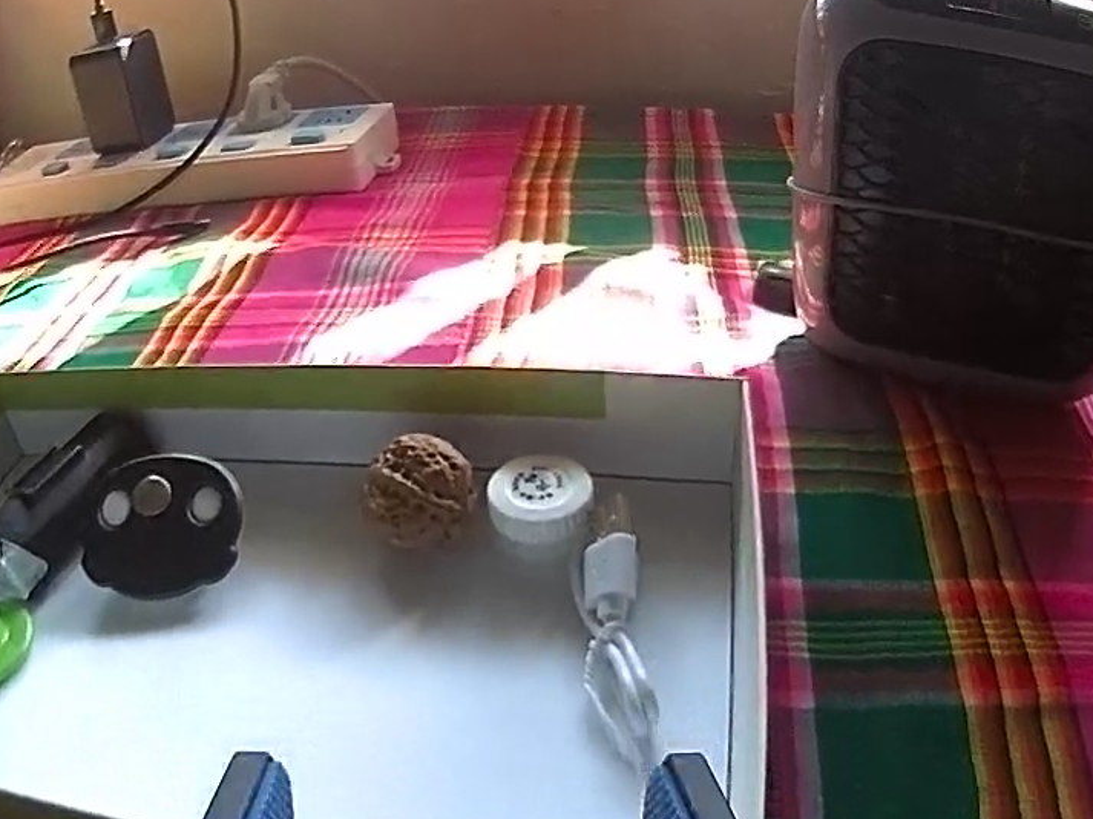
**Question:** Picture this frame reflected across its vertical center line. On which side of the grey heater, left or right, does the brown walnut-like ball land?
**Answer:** right

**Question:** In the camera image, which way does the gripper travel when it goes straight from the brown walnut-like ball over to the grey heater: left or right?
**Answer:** right

